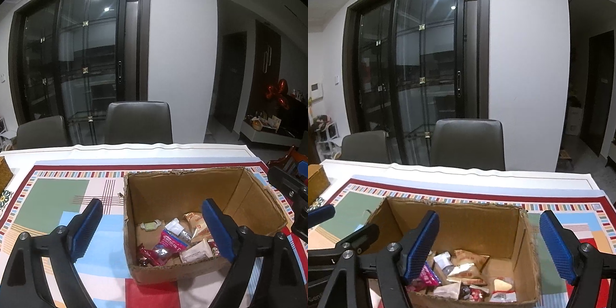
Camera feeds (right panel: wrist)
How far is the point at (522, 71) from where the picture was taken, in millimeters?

1050 mm

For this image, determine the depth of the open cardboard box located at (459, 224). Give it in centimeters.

25.9 cm

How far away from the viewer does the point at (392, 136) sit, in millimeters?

1772 mm

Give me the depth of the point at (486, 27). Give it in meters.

0.977 m

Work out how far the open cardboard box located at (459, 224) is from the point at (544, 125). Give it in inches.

45.6 in

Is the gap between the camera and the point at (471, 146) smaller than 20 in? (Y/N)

N

